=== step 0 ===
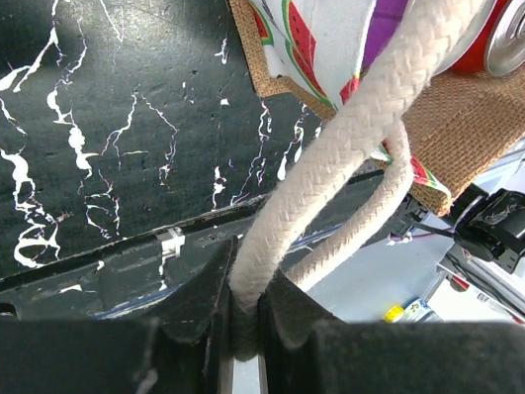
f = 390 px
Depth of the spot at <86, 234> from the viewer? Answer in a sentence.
I'd say 260 millimeters.
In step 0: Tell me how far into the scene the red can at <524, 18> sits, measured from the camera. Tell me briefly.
Roughly 188 millimeters from the viewpoint.
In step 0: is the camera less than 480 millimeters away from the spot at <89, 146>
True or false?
True.
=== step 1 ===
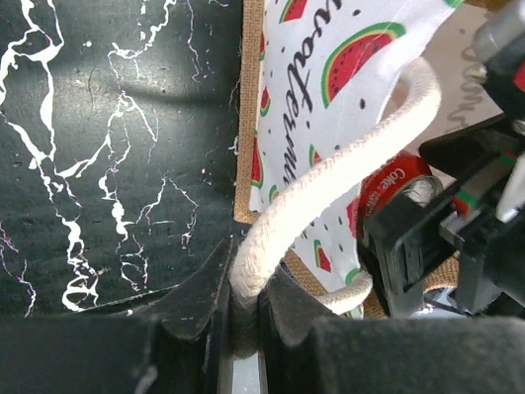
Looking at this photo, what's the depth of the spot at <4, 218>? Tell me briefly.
Depth: 247 millimeters.
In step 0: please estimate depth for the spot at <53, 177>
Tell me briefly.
Around 222 millimeters.
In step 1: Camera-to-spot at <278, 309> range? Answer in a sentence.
I'd say 82 millimeters.
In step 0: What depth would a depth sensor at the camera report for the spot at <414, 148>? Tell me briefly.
Roughly 191 millimeters from the viewpoint.
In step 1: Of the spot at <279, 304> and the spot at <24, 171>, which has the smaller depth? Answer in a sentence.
Pretty sure it's the spot at <279, 304>.
